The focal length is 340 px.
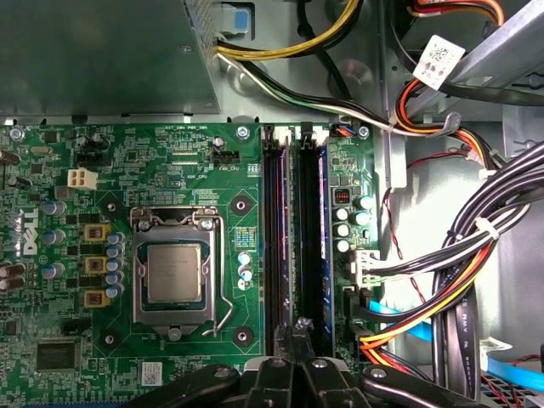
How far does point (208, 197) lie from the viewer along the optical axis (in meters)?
0.198

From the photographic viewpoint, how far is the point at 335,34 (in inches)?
6.47

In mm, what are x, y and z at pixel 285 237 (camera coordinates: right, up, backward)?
(8, -16, -191)

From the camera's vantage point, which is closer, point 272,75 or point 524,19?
point 524,19

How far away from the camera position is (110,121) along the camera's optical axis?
0.207m

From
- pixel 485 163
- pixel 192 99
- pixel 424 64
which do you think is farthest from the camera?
pixel 192 99

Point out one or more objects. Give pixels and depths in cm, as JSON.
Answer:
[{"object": "processor socket", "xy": [173, 273], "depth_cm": 18.8}, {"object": "blue-edged stick", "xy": [322, 238], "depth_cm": 18.1}, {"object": "green motherboard", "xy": [170, 161], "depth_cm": 19.9}]

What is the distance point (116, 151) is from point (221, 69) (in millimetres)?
81

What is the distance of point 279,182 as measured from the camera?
195 mm

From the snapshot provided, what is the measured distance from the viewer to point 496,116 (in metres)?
0.196

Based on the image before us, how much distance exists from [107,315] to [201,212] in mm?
80

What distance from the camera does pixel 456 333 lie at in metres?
0.147

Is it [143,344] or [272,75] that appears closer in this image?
[143,344]

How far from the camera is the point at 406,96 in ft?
0.582

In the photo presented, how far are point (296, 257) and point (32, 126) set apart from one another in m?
0.174

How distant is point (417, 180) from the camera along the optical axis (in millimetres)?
219

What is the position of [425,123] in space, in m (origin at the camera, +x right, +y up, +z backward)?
(0.086, 0.047, -0.186)

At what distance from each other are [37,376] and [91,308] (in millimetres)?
47
